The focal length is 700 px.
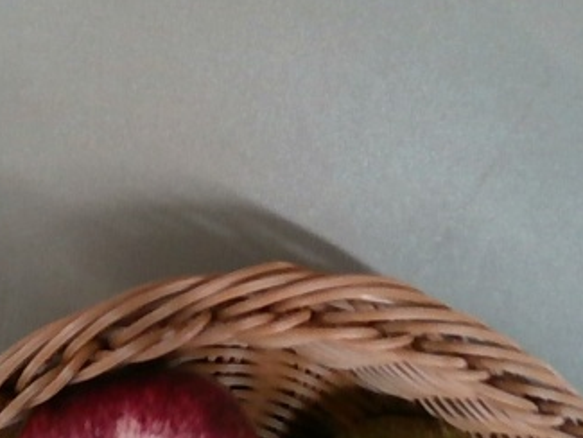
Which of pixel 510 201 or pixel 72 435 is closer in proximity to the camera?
pixel 72 435

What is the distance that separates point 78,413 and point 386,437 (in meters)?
0.106

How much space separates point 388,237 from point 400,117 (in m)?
0.041

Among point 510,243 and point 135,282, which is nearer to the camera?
point 135,282

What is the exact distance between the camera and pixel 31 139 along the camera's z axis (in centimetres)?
21.2

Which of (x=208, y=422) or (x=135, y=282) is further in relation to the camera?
(x=135, y=282)

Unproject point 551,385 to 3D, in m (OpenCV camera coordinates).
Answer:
(0.072, 0.047, 0.202)

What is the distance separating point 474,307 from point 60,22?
0.172 m

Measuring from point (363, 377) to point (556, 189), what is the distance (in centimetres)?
9.4

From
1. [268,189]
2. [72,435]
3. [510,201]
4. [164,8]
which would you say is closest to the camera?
[72,435]

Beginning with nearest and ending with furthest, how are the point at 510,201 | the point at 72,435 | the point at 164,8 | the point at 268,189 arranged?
1. the point at 72,435
2. the point at 164,8
3. the point at 268,189
4. the point at 510,201

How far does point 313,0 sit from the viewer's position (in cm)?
22.4

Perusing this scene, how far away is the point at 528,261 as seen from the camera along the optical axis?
0.861 ft

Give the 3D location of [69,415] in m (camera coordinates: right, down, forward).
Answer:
(-0.054, 0.048, 0.161)

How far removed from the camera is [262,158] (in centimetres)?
23.1

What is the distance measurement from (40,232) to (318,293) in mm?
98

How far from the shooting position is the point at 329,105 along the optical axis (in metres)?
0.233

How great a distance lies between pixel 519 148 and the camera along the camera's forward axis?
0.252 metres

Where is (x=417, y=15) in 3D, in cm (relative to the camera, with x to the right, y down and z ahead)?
(3.9, -6.4, 23.3)

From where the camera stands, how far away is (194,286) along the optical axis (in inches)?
6.72

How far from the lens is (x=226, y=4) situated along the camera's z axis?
0.218m

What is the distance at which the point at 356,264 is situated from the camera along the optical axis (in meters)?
0.247

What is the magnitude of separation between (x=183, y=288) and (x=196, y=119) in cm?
7.2
